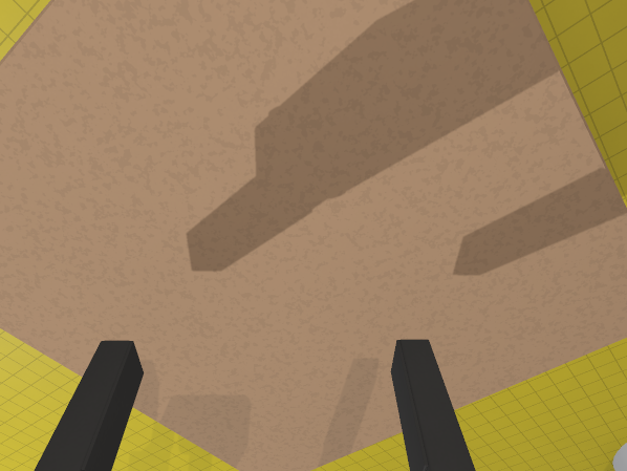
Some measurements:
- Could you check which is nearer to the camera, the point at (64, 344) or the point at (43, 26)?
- The point at (43, 26) sits closer.
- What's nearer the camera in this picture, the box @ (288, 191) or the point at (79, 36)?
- The point at (79, 36) is nearer.
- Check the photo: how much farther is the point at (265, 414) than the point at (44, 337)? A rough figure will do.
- My estimate is 1 inch.
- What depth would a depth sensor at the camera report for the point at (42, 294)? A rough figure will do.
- The point at (42, 294) sits about 6 inches away.
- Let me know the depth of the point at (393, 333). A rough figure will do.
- Somewhere near 7 inches.
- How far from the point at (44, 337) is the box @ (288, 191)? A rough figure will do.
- Approximately 4 inches.
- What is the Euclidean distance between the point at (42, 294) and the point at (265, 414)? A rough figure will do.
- roughly 4 inches
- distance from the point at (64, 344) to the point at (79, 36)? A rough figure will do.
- ~5 inches
